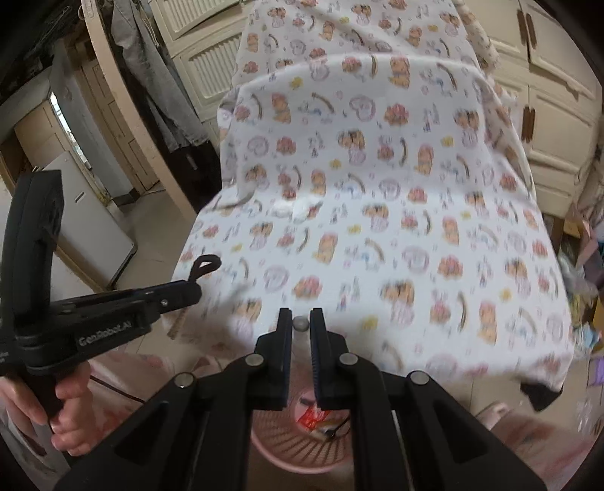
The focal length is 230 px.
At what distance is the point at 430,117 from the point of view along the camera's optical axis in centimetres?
22.0

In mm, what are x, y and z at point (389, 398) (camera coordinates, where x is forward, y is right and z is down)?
(64, 31, 49)

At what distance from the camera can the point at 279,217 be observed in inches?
13.64

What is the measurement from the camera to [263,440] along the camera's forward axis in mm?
326

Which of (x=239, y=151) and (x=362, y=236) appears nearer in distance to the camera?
(x=362, y=236)

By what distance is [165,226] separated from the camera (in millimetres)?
1307

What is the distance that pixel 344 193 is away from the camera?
34.7cm

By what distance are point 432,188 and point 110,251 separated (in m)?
1.538

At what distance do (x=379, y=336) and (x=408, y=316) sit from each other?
0.036m

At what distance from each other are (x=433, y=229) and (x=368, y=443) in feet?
0.921

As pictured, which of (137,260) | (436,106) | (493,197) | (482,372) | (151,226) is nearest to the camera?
(482,372)

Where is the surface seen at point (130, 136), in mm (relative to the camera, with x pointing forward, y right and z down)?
(1528, -1599, -1119)

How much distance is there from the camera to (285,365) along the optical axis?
0.080m

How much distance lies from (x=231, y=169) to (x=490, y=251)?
0.441 metres

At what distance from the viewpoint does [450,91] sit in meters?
0.182

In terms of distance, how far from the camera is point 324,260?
0.905 ft

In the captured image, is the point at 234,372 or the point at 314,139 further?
the point at 314,139

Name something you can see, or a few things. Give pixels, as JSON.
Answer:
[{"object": "doorway", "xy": [83, 159]}, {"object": "hair tie", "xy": [204, 266]}]
